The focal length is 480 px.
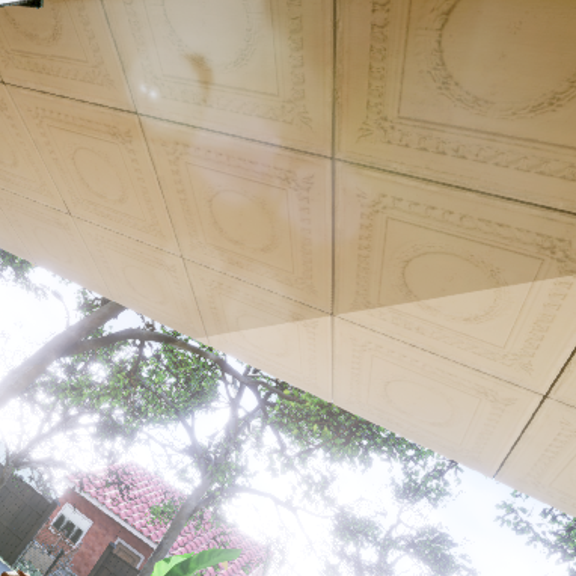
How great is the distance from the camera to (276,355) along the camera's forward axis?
326 centimetres

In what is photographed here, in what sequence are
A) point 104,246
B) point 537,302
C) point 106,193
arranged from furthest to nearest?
point 104,246 → point 106,193 → point 537,302

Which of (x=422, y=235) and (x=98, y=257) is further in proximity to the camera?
(x=98, y=257)

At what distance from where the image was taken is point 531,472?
9.14ft

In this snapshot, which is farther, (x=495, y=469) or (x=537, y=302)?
(x=495, y=469)

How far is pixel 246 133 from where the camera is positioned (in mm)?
1937

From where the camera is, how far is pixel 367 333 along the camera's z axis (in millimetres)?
2578

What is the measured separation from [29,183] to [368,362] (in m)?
2.58

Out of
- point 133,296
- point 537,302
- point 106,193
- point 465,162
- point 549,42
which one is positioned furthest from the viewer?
point 133,296

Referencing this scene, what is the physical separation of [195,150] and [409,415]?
1.95m

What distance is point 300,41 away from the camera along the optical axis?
1528mm

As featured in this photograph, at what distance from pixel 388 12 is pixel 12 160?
2805mm

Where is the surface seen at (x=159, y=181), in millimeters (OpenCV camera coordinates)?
(-695, -576, 2486)

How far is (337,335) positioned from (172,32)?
173 cm

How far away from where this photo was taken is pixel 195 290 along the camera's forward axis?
316 cm

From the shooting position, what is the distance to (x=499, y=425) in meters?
2.61

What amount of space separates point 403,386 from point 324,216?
119 centimetres

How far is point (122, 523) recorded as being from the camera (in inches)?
970

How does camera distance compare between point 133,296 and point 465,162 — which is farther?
point 133,296

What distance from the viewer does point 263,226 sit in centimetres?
234

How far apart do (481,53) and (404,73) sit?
0.73ft

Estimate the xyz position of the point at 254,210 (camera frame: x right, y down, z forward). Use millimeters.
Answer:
(-170, -381, 2277)

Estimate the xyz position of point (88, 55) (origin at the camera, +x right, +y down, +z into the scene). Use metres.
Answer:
(-0.91, -1.06, 2.02)
